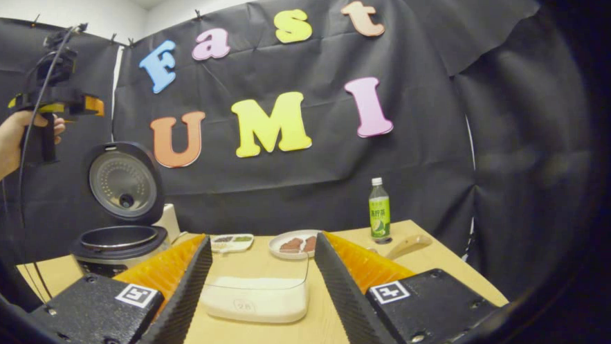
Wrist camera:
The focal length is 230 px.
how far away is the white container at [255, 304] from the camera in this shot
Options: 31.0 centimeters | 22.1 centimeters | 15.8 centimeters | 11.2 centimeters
31.0 centimeters
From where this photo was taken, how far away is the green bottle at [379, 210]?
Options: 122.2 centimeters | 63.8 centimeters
63.8 centimeters
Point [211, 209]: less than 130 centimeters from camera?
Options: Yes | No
Yes
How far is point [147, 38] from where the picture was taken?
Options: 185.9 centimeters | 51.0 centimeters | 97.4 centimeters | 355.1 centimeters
97.4 centimeters
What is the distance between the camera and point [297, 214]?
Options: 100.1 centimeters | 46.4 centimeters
100.1 centimeters
